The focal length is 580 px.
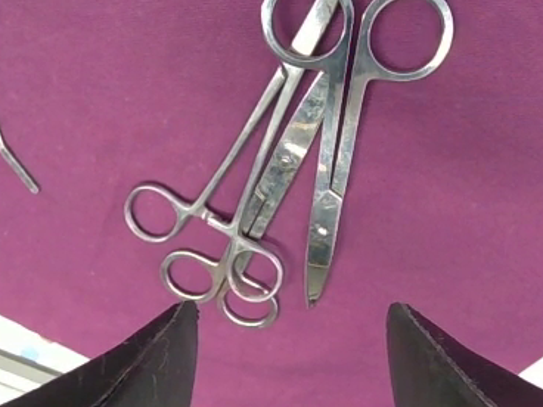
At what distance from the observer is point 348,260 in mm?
224

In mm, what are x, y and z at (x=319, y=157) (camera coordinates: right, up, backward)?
(17, 16, -202)

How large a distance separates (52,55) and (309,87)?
9.1cm

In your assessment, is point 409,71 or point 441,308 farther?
point 441,308

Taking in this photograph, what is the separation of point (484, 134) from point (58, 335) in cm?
23.3

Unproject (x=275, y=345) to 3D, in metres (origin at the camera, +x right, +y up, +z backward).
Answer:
(0.002, -0.065, -0.263)

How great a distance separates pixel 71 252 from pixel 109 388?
7.38 inches

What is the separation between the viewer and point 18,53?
21.1cm

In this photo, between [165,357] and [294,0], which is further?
[294,0]

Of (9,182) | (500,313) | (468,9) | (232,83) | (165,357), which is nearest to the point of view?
(165,357)

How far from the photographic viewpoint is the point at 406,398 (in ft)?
0.39

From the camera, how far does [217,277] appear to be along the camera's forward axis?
9.73 inches

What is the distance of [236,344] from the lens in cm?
26.9

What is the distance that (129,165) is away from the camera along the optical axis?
22.6 cm

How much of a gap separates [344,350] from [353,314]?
0.02 metres

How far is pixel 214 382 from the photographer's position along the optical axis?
290mm

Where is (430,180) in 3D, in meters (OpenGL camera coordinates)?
(0.054, 0.008, -0.196)

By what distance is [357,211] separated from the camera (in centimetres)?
21.1

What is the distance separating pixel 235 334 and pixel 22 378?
0.502 feet

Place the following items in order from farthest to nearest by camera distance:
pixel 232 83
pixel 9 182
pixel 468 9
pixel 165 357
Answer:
pixel 9 182, pixel 232 83, pixel 468 9, pixel 165 357

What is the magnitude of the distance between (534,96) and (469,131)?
2.1 centimetres

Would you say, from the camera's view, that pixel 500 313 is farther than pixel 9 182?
No

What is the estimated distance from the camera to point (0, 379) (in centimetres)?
34.4
